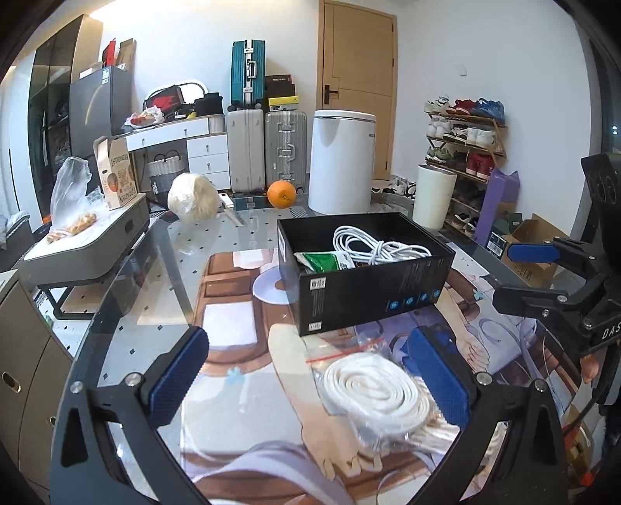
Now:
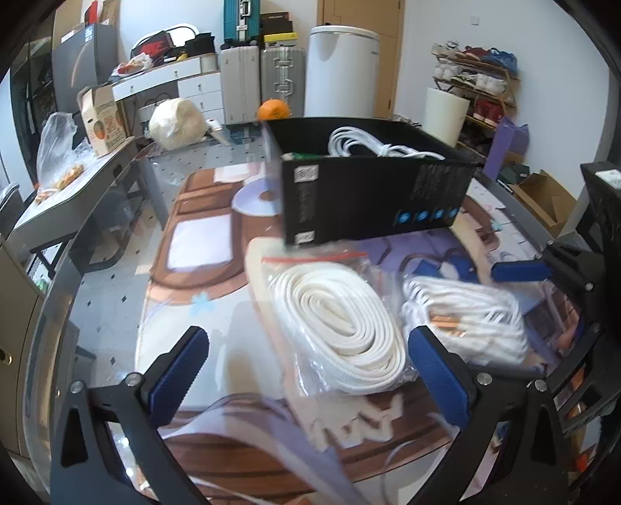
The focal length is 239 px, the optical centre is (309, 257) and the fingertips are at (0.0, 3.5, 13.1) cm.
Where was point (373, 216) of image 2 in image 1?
[369, 307]
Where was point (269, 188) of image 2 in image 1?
[282, 278]
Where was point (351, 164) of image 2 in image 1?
[351, 273]
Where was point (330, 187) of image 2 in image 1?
[335, 292]
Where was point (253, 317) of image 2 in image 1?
[278, 387]
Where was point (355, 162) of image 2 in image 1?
[354, 271]
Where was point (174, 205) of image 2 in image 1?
[200, 286]
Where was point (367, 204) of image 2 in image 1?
[363, 300]
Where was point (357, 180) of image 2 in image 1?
[356, 284]
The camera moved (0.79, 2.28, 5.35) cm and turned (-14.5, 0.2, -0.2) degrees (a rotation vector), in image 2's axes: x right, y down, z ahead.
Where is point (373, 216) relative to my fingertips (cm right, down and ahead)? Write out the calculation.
In image 1: (369, 307)
Lens distortion: too large to triangulate
Depth by eye: about 17.8 cm
Right of the camera: about 5.0 cm
Down from the camera: about -3.2 cm
Offset = (right, down, depth) - fingertips = (5.0, -3.2, 17.8) - (0.0, 3.5, 13.1) = (5.0, -6.7, 4.7) cm
Would the fingertips close on that exact spot? no
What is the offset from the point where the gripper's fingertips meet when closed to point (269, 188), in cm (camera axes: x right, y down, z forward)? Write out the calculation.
In image 1: (282, 278)
Lens distortion: too large to triangulate
Depth by eye: about 23.0 cm
Right of the camera: about -4.0 cm
Down from the camera: about -6.9 cm
Offset = (right, down, depth) - fingertips = (-4.0, -6.9, 23.0) - (0.0, 3.5, 13.1) = (-4.0, -10.4, 9.9) cm
Would the fingertips close on that exact spot? no
